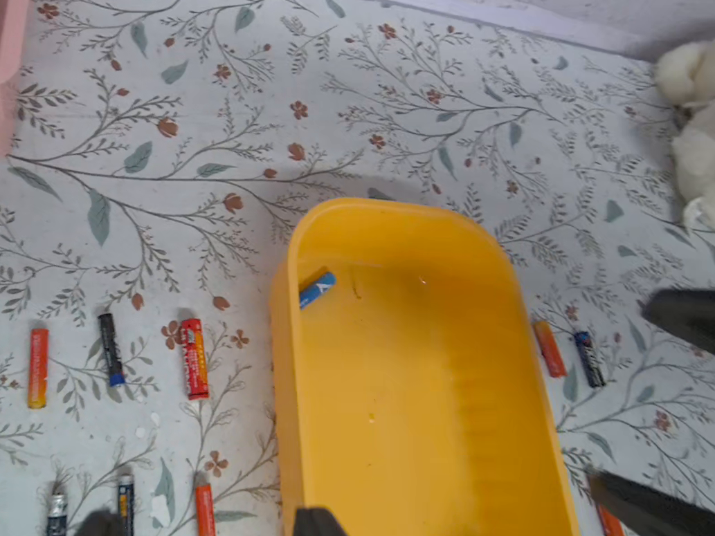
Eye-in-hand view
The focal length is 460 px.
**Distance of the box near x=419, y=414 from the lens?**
Somewhere near 34.9 cm.

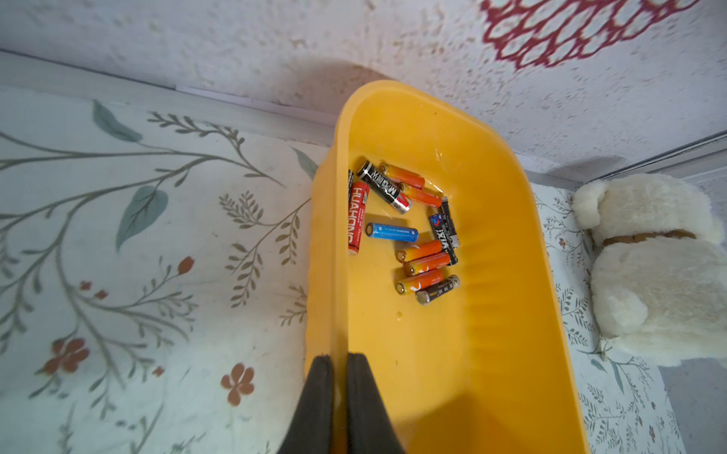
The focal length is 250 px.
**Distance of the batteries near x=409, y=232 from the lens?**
Somewhere near 18.8 cm.

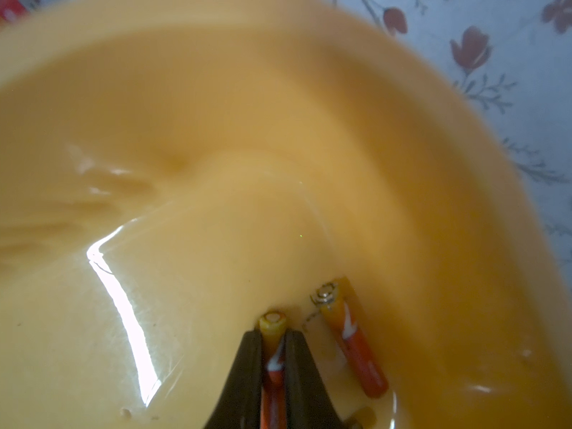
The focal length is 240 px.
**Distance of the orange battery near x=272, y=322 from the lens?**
Somewhere near 9.1 cm.

